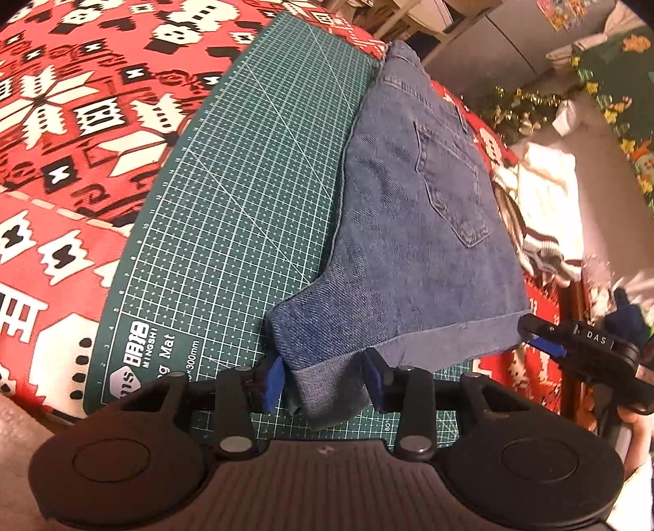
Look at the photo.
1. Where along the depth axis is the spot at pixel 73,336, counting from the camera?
11.7 centimetres
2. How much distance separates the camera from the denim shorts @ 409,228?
23.6 centimetres
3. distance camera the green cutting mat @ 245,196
19.0 centimetres
